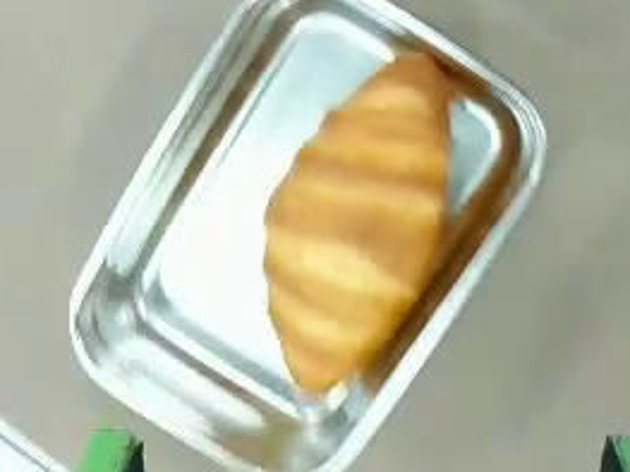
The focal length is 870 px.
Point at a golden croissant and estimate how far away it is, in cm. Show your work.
Position in the image: (358, 209)
Opposite edges: (281, 349), (447, 83)
Size in the image = √((447 - 281)² + (349 - 83)²) = 314 px
True size ≈ 12.6 cm
Depth = focal length · true size / size in the image = 870 · 12.6 / 314 = 34.9 cm
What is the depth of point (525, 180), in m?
0.309
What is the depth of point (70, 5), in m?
0.367
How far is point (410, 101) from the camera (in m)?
0.334
